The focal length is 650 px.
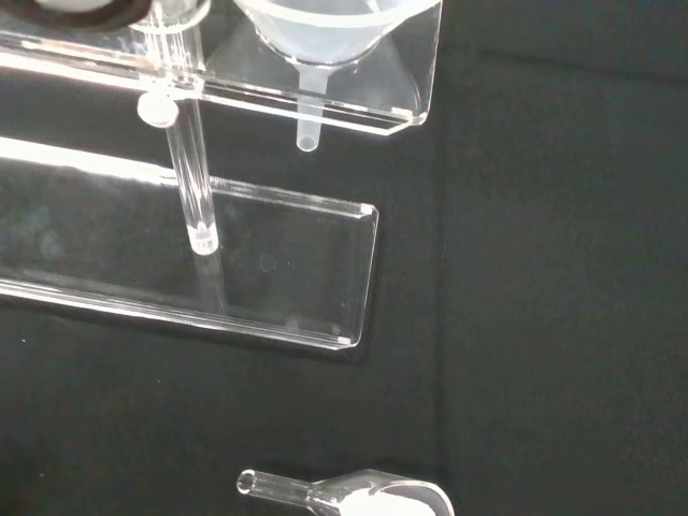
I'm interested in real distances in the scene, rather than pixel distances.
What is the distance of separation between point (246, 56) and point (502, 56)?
12.91 inches

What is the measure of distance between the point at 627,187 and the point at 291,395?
10.62 inches

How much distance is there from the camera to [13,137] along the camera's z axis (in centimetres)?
41.5

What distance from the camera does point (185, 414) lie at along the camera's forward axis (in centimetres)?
34.4

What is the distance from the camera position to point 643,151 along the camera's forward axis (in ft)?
1.537

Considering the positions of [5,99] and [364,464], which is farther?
[5,99]

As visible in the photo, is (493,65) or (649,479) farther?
(493,65)

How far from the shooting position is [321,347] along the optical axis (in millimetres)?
369

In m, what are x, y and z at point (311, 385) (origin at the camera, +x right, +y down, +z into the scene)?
(-0.020, 0.069, 0.358)

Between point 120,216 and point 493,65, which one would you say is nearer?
point 120,216

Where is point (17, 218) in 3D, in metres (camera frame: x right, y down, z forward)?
(-0.192, -0.024, 0.387)

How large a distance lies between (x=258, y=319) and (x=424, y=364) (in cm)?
9.7

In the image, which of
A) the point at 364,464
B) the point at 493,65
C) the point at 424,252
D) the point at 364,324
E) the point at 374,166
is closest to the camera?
the point at 364,464

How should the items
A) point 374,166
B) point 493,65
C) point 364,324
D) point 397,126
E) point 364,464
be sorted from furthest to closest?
point 493,65 → point 374,166 → point 364,324 → point 364,464 → point 397,126

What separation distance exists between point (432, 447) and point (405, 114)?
0.201 m

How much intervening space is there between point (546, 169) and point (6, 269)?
34.3 centimetres

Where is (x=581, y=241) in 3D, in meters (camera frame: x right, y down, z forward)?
(0.150, -0.012, 0.425)

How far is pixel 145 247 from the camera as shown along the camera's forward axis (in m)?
0.387

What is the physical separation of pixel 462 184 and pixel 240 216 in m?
0.148

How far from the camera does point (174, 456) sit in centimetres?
33.3

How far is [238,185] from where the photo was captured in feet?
1.364

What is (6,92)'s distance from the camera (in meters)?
0.431

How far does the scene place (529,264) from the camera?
16.20 inches
